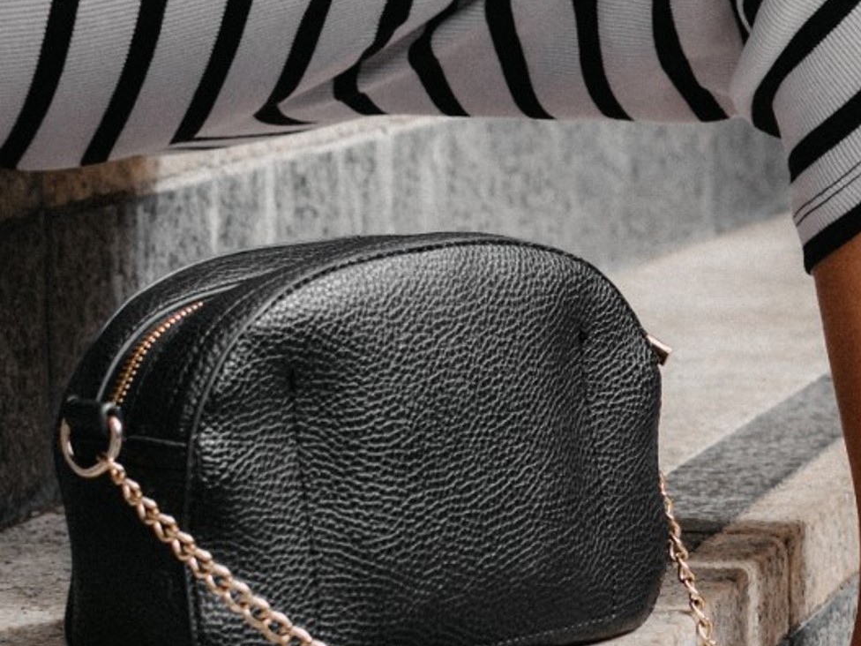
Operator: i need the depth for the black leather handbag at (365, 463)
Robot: Approx. 1.323m
